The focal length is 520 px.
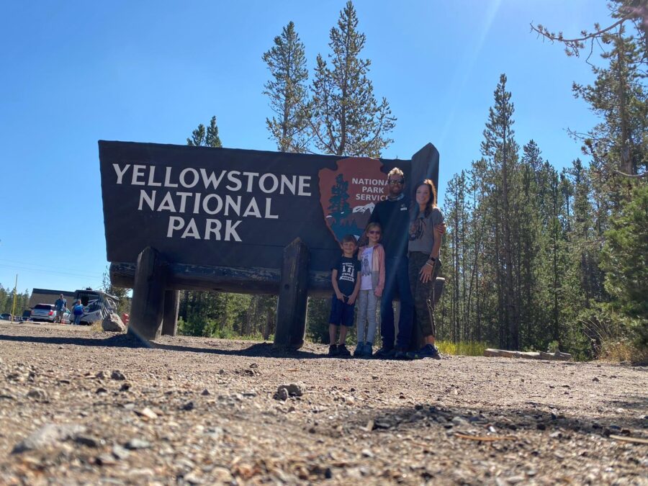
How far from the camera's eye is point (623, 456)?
1.96 meters

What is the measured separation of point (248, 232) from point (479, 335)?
3447cm

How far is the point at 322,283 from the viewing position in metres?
6.90

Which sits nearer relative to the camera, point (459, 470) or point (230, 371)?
point (459, 470)

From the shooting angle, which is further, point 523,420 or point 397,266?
point 397,266

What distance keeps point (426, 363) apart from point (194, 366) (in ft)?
8.08

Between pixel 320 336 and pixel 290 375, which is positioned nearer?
pixel 290 375

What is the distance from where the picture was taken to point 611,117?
24.8 m

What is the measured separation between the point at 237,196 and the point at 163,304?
5.94 feet

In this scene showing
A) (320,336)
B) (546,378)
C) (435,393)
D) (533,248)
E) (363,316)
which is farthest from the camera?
(533,248)

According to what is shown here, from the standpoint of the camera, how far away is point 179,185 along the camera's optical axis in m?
7.29

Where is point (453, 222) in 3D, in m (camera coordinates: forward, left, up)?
(44.34, -11.05, 1.78)

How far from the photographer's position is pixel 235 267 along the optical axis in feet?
23.5

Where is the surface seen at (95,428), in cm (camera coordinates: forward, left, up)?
(172, 75, -61)

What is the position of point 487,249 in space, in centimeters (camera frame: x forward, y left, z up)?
(3719, -1163, -46)

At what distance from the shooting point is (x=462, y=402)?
300cm

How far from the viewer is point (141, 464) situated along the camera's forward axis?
1446mm

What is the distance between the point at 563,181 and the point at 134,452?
171 feet

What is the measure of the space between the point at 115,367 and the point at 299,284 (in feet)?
11.3

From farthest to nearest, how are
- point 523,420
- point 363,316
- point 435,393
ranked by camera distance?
point 363,316, point 435,393, point 523,420

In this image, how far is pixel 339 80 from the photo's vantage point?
25.7 m

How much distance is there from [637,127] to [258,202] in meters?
24.0

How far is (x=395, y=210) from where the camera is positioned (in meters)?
6.86
